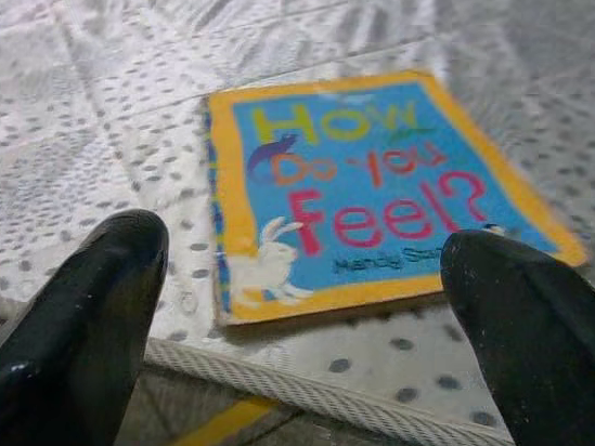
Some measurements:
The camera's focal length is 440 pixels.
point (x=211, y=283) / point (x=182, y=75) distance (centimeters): 21
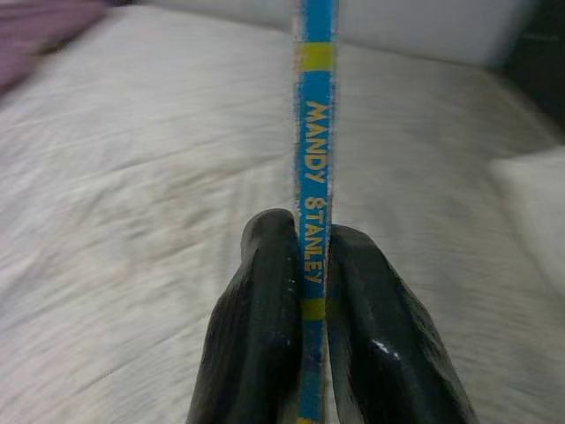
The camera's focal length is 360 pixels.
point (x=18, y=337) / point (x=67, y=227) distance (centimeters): 15
